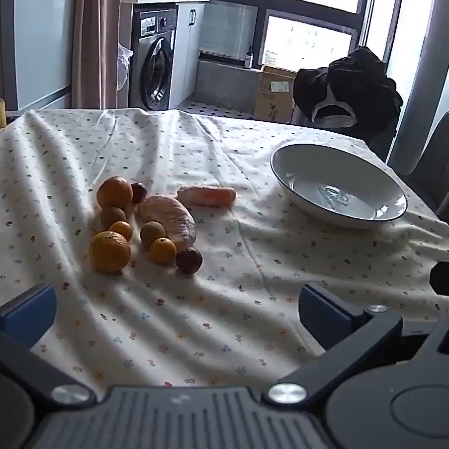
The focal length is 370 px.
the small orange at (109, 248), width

3.9cm.

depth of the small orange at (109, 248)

33.5cm.

